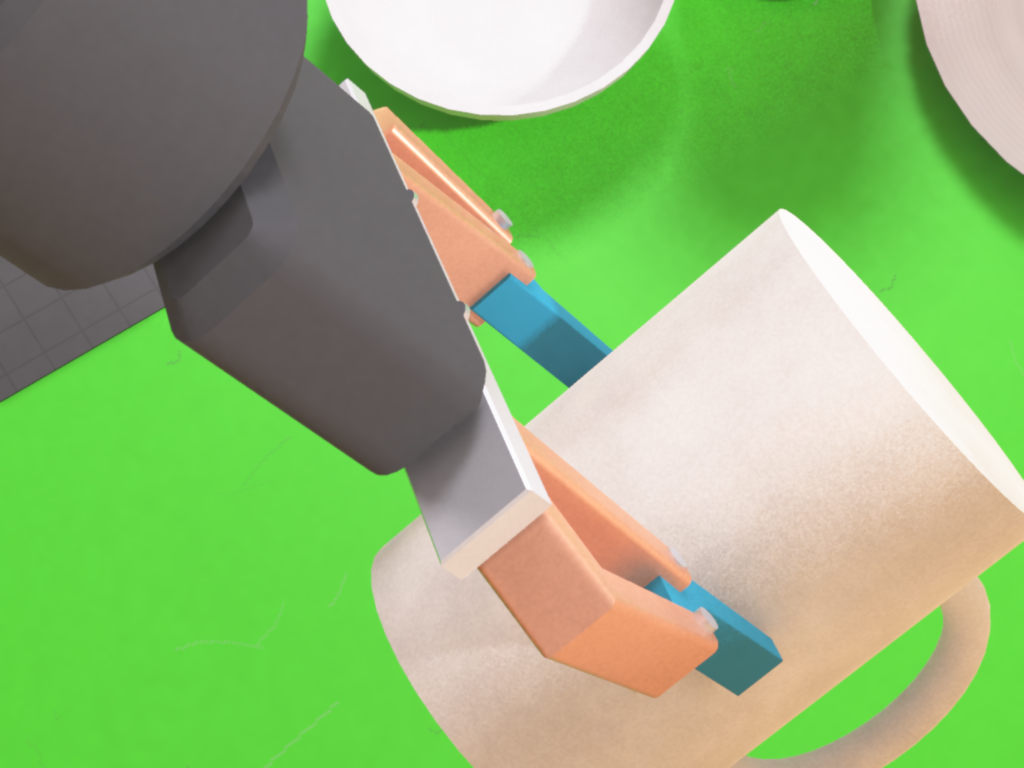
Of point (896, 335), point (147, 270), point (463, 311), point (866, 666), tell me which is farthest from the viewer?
point (147, 270)

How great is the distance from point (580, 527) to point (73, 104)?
0.362 ft

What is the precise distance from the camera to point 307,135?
1.085 feet

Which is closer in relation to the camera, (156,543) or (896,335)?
(896,335)

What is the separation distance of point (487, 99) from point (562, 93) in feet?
0.078

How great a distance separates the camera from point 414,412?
316 millimetres

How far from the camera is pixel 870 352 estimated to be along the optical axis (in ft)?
1.204

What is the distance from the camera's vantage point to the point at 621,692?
0.385 meters

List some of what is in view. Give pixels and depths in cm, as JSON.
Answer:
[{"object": "mug", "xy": [764, 514], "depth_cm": 37.4}]

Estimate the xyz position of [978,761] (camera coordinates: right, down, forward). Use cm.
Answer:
(13.1, 10.6, 58.2)

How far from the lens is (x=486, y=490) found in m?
0.314

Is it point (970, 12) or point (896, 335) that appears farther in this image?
point (970, 12)

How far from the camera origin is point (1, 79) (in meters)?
0.275

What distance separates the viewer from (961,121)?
2.143 ft

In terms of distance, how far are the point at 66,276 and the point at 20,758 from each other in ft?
1.016

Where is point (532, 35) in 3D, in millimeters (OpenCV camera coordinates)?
(7, -111, 659)

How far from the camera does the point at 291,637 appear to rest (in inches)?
23.39

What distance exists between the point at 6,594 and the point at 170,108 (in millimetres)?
341
